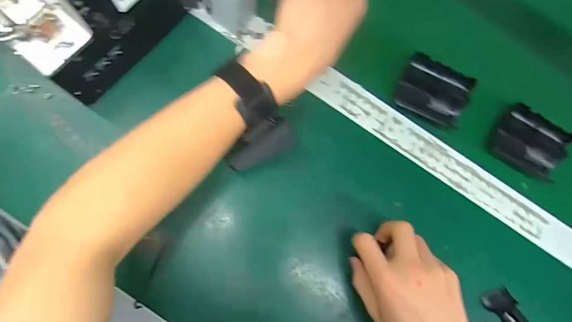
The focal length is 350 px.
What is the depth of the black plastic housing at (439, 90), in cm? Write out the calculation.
Opposite edges: (400, 75), (465, 107)
Actual span ≈ 8.6 cm
Span in the image = √((465 - 400)² + (107 - 75)²) = 72 px
Depth = focal length × actual span / span in the image = 350 × 8.6 / 72 = 41.8 cm
